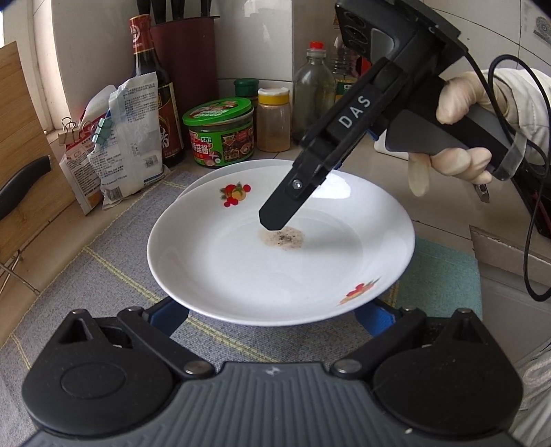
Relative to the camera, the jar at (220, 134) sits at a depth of 318 mm.
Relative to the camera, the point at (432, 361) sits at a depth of 54 mm.
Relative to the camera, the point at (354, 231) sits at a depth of 177 mm.
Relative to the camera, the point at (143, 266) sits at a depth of 227 mm.
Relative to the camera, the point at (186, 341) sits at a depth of 174 mm.
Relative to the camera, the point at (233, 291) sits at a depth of 146 mm.
